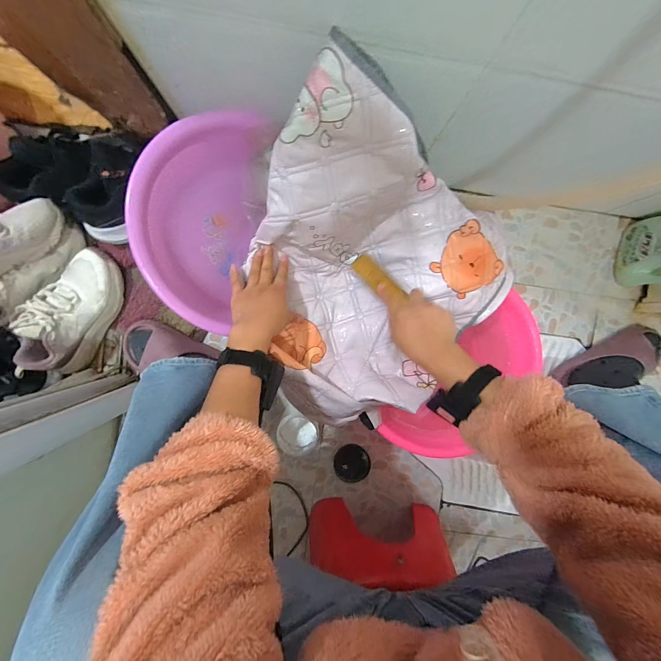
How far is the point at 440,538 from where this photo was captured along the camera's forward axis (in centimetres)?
62.6

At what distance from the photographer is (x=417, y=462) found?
0.687 metres

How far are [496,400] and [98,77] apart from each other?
682 millimetres

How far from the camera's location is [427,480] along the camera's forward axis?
0.689 m

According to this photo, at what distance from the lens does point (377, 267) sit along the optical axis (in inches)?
19.61

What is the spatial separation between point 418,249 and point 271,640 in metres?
0.491

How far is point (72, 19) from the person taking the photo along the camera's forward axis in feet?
1.110

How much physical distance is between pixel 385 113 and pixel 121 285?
0.553 meters

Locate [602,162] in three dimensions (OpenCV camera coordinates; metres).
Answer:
(0.358, -0.221, 0.390)

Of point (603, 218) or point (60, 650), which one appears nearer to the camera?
point (60, 650)

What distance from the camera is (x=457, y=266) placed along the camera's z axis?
0.488 m

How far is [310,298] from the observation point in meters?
0.538

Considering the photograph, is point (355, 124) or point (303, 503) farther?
point (303, 503)

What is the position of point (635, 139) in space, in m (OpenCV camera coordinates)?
(0.354, -0.222, 0.345)

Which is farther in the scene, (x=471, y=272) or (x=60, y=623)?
(x=471, y=272)

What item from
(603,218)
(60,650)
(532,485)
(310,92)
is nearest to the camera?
(60,650)

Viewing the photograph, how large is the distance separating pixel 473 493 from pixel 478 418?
1.615 ft

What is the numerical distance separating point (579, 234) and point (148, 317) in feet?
3.136

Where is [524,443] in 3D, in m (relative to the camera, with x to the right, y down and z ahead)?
(0.197, 0.114, 0.301)

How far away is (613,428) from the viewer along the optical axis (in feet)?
1.645

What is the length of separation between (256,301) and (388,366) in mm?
243

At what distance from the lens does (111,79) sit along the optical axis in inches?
16.56

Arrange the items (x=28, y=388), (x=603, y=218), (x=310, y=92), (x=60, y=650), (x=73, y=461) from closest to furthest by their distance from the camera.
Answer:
(x=60, y=650) < (x=310, y=92) < (x=73, y=461) < (x=28, y=388) < (x=603, y=218)
